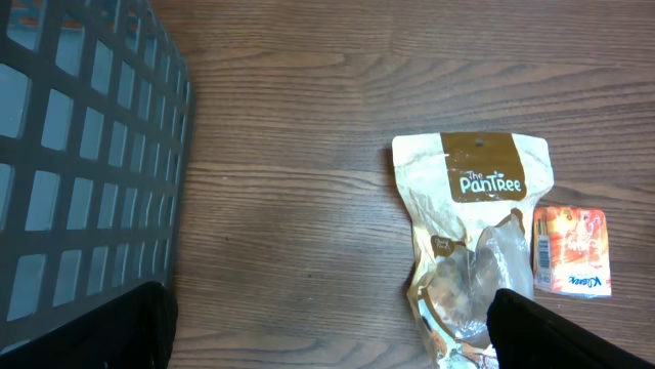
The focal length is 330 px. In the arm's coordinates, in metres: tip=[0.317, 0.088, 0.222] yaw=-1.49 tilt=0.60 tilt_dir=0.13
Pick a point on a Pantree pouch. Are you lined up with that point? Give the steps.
Pantree pouch: pixel (474, 177)
Where the gripper would land if lowered vertically: (334, 254)
Gap right in the picture ≈ 0.119 m
Gap up in the picture ≈ 0.068 m
Picture right, in the arm's axes = (cos(yaw), sin(yaw)) = (cos(-1.49), sin(-1.49)) = (0.081, -0.997)
Picture up, in the arm's axes = (-sin(yaw), cos(yaw)) = (0.997, 0.081)
Move = gap right × picture right + gap up × picture up = 0.119 × (0.081, -0.997) + 0.068 × (0.997, 0.081) = (0.077, -0.113) m
New position = tip + move = (0.317, 0.088) + (0.077, -0.113) = (0.394, -0.025) m
Distance to move = √(0.077² + (-0.113)²) = 0.137 m
Lined up (within 0.02 m)? 0.137 ≥ 0.02, so no
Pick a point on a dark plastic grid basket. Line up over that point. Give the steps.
Dark plastic grid basket: pixel (98, 101)
Where the gripper would land if lowered vertically: (334, 254)
Gap right in the picture ≈ -0.124 m
Gap up in the picture ≈ 0.088 m
Picture right, in the arm's axes = (cos(yaw), sin(yaw)) = (cos(-1.49), sin(-1.49)) = (0.081, -0.997)
Picture up, in the arm's axes = (-sin(yaw), cos(yaw)) = (0.997, 0.081)
Move = gap right × picture right + gap up × picture up = -0.124 × (0.081, -0.997) + 0.088 × (0.997, 0.081) = (0.078, 0.131) m
New position = tip + move = (0.317, 0.088) + (0.078, 0.131) = (0.395, 0.219) m
Distance to move = √(0.078² + 0.131²) = 0.152 m
Lined up before moving (within 0.02 m)? 0.152 ≥ 0.02, so no
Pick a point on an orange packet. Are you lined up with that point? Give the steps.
Orange packet: pixel (571, 246)
Where the gripper would land if lowered vertically: (334, 254)
Gap right in the picture ≈ 0.210 m
Gap up in the picture ≈ 0.010 m
Picture right, in the arm's axes = (cos(yaw), sin(yaw)) = (cos(-1.49), sin(-1.49)) = (0.081, -0.997)
Picture up, in the arm's axes = (-sin(yaw), cos(yaw)) = (0.997, 0.081)
Move = gap right × picture right + gap up × picture up = 0.210 × (0.081, -0.997) + 0.010 × (0.997, 0.081) = (0.027, -0.209) m
New position = tip + move = (0.317, 0.088) + (0.027, -0.209) = (0.344, -0.121) m
Distance to move = √(0.027² + (-0.209)²) = 0.211 m
Lined up (within 0.02 m)? 0.211 ≥ 0.02, so no
